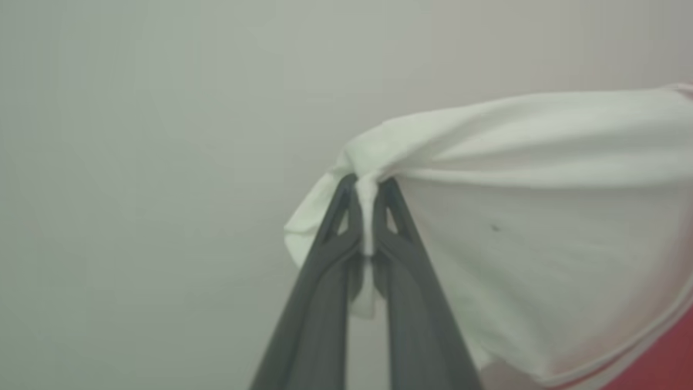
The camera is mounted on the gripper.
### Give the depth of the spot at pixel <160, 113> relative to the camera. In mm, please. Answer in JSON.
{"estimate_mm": 302}

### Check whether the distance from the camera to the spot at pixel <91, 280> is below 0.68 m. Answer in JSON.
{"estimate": true}

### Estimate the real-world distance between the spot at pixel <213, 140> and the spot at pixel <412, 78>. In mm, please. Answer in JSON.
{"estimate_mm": 162}

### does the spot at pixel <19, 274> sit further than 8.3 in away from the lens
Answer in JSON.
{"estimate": true}

